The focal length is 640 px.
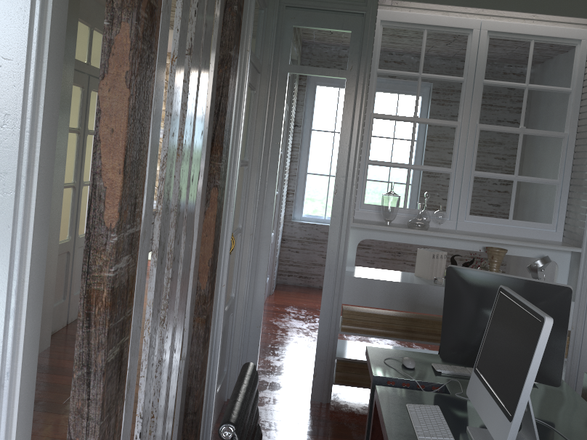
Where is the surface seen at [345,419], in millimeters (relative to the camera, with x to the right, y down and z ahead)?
(324, 1244, 4075)

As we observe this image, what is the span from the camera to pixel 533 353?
6.12 ft

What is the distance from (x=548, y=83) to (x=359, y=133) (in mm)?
1416

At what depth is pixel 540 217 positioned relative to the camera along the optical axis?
14.8 feet

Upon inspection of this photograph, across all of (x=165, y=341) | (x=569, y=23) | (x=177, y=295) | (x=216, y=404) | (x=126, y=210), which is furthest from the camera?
(x=569, y=23)

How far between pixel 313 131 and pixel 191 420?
18.8 ft

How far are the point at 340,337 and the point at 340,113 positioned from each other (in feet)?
10.4

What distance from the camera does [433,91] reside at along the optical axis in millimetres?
4448

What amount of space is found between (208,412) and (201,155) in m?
1.26

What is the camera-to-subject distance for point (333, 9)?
4.06 metres

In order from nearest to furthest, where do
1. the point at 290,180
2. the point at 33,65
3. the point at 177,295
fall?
1. the point at 33,65
2. the point at 177,295
3. the point at 290,180

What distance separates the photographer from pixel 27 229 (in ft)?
5.38

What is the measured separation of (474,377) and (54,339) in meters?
3.66

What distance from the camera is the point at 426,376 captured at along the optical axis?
108 inches

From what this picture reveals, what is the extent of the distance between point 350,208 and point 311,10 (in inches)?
51.4

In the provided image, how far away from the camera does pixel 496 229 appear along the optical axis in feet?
14.7

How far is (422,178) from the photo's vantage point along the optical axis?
4506 mm

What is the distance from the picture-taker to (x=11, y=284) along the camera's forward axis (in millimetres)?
1635

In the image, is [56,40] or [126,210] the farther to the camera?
[56,40]

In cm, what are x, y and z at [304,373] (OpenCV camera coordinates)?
(8, 114, 484)

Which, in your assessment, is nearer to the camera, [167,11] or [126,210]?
[126,210]

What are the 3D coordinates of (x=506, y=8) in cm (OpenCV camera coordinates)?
(135, -134, 403)

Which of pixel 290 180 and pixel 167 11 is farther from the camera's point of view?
pixel 290 180
